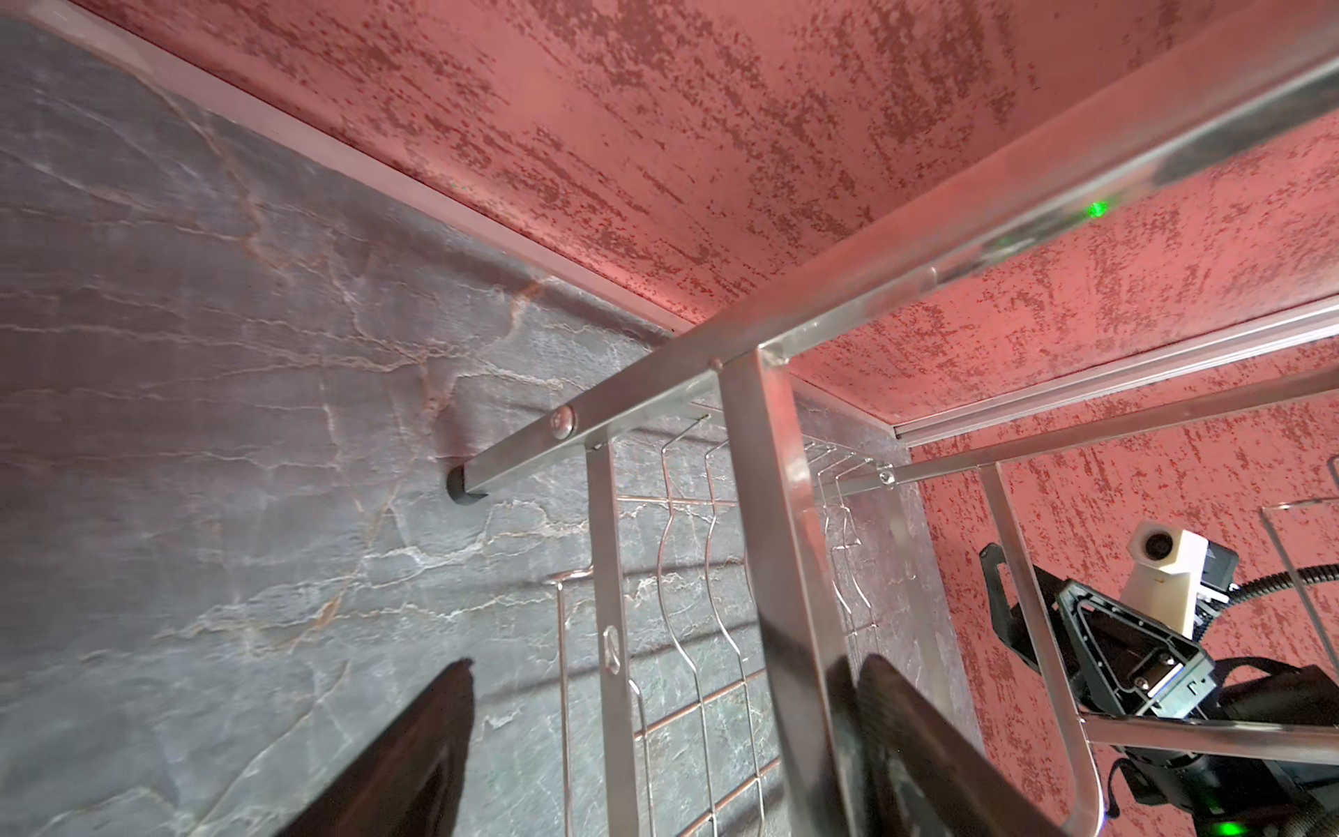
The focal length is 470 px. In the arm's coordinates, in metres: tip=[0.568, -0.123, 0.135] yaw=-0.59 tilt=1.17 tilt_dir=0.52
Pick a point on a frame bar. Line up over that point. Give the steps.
Frame bar: at (811, 681)
Spot straight below the gripper: (421, 683)
Offset right in the image: about 0.006 m
Offset up in the image: about -0.001 m
Image right, in the arm's axes = (cos(yaw), sin(yaw)) = (cos(-0.59), sin(-0.59)) = (0.831, -0.556)
Image up, in the arm's axes = (-sin(yaw), cos(yaw)) = (0.556, 0.831)
Move = offset right * image right + offset up * image up = 0.006 * (0.831, -0.556) + (-0.001) * (0.556, 0.831) = (0.004, -0.004) m
Goal = tip + move = (0.568, -0.123) + (0.004, -0.004) = (0.572, -0.127) m
Length of the move = sqrt(0.004^2 + (-0.004)^2) = 0.006 m
Lined up before moving (within 0.02 m)? 0.006 < 0.02, so yes
